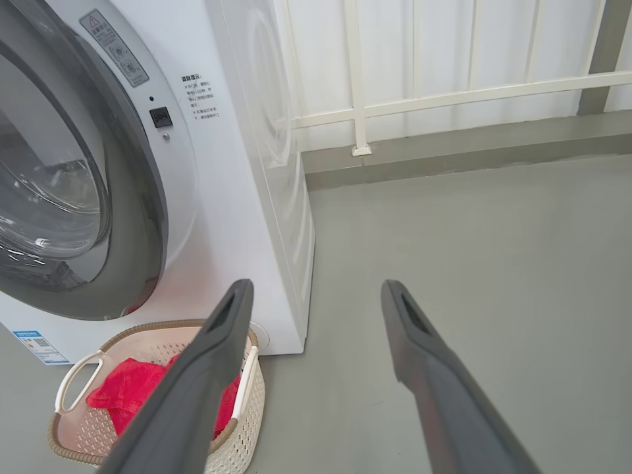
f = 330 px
1. What's the 3D distance the white railing at x=473, y=95 to the spot at pixel x=95, y=81?
About 111.1 centimeters apart.
2. Which has the larger depth value, the white railing at x=473, y=95 or the spot at pixel x=99, y=417?
The white railing at x=473, y=95 is further away.
3. Tell me how far into the scene the spot at pixel x=480, y=162 sits, measured from the camera.
The spot at pixel x=480, y=162 sits about 107.0 centimeters away.
4. What's the depth to the spot at pixel x=368, y=202?
Its depth is about 101.1 centimeters.
5. Could you tell me how far apart the spot at pixel x=340, y=356 and the spot at pixel x=272, y=182 really are?
Straight line: 32.5 centimeters.
6. Is the spot at pixel x=95, y=81 nearer to the camera than the spot at pixel x=573, y=93, or the other way round?
That's the spot at pixel x=95, y=81.
7. How much distance separates the camera from the spot at pixel x=272, y=182?
That's 48.1 centimeters.
